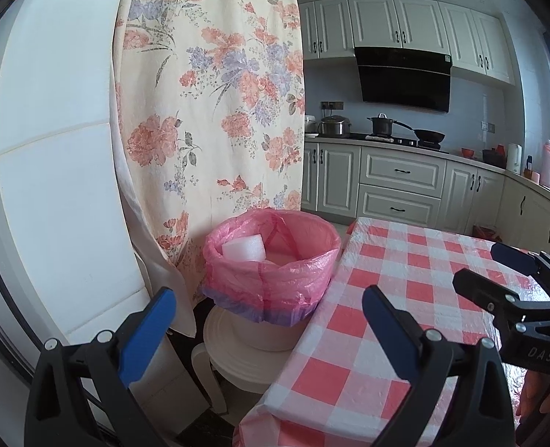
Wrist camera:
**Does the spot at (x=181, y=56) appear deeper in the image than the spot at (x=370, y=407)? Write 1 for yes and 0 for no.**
1

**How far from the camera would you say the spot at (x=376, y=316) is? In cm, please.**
9.2 cm

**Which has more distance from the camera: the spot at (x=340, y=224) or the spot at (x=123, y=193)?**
the spot at (x=340, y=224)

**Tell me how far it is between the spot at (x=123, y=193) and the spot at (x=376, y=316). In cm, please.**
37.4 cm

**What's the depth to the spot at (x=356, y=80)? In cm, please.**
190.6 cm

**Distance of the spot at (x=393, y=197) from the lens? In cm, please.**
169.6 cm

